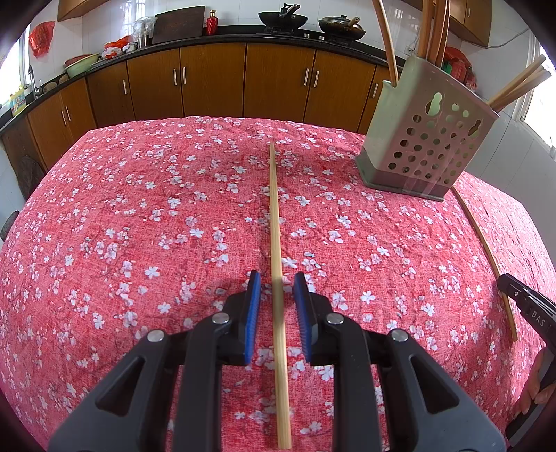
<question>For pixel column 402, row 207 and pixel column 276, row 88, which is farther from the camera?</question>
<answer>pixel column 276, row 88</answer>
<question>Give me the range from the camera to pixel column 274, row 324.</question>
<answer>11.2 centimetres</answer>
<question>Check which of pixel column 263, row 211 and pixel column 270, row 312 is farther from the camera.</question>
<answer>pixel column 263, row 211</answer>
<question>Which object lies further away from the lens, pixel column 319, row 375 or pixel column 254, row 259?</question>
<answer>pixel column 254, row 259</answer>
<question>Work out how far pixel column 263, row 211 is from pixel column 319, row 375.</question>
<answer>12.5 centimetres</answer>
<question>How much is the distance from pixel column 276, row 88 to pixel column 254, row 259?</question>
<answer>122.6 centimetres</answer>
